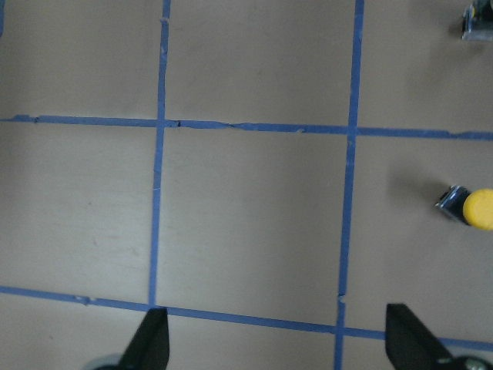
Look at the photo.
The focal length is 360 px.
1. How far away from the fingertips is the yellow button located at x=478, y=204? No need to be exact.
about 27 cm
